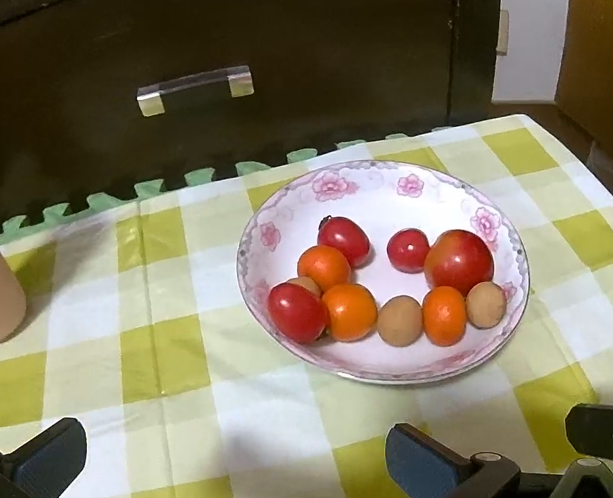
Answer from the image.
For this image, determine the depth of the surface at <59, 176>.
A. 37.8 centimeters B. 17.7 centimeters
A.
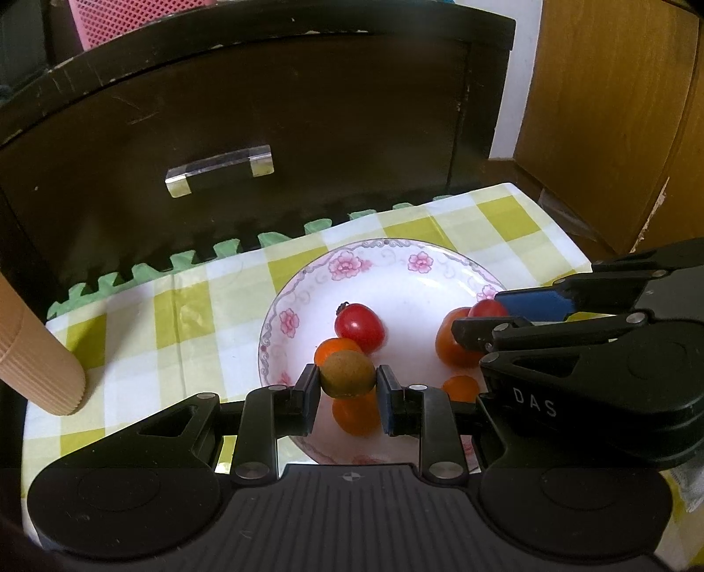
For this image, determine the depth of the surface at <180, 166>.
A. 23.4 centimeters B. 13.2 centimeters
A.
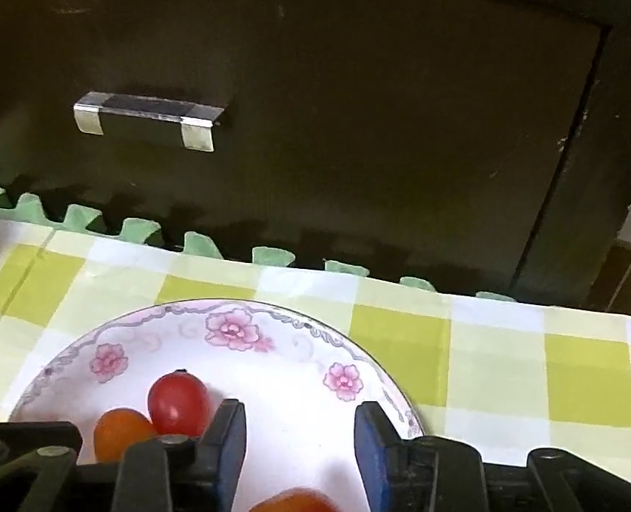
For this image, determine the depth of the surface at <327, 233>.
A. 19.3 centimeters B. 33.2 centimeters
B.
